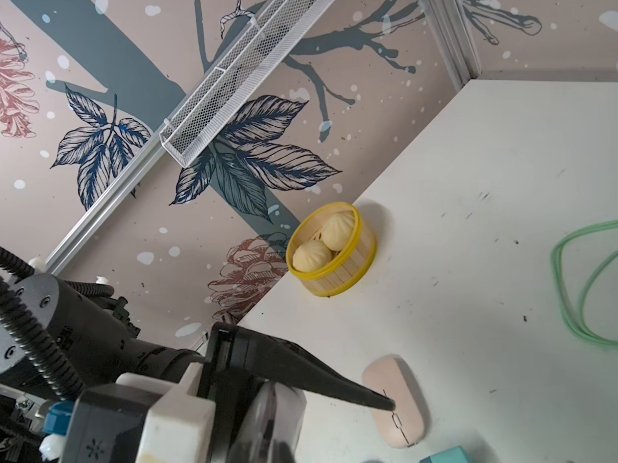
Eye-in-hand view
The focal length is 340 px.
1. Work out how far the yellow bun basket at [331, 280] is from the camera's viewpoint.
59.3 cm or so.
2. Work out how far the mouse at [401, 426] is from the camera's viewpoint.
40.2 cm or so.
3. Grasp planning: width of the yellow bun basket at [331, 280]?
The yellow bun basket at [331, 280]: about 14.6 cm.
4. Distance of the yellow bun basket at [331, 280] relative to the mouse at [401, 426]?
They're about 25.1 cm apart.
